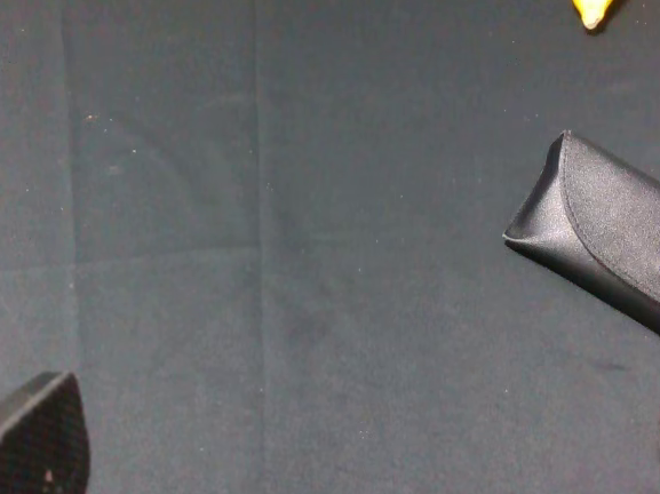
What is the depth value of the surface at column 571, row 444? 348 millimeters
What is the depth value of the surface at column 214, row 72? 475 millimeters
How far into the scene is the surface at column 424, row 106, counting from the camera? 455 millimeters
distance from camera to the surface at column 192, row 297? 391 millimeters
what is distance of the surface at column 469, row 164 to the camera 432 millimeters
